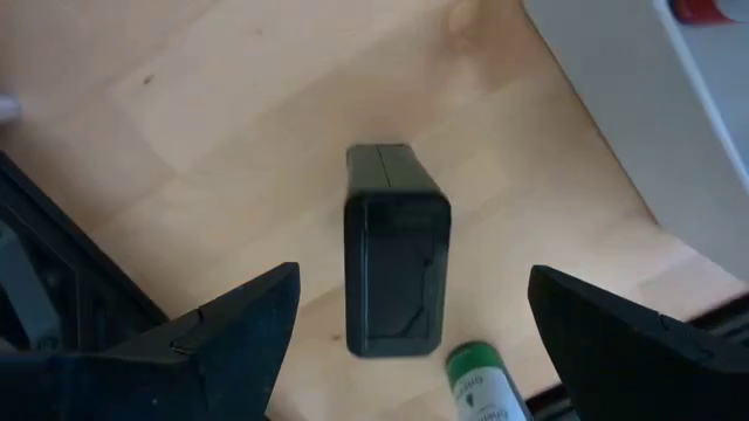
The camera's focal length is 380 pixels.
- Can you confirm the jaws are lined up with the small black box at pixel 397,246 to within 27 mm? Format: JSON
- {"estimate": true}
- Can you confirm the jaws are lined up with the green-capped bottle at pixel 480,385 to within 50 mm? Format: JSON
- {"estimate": false}
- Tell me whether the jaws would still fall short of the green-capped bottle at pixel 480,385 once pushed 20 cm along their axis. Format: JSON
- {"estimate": false}
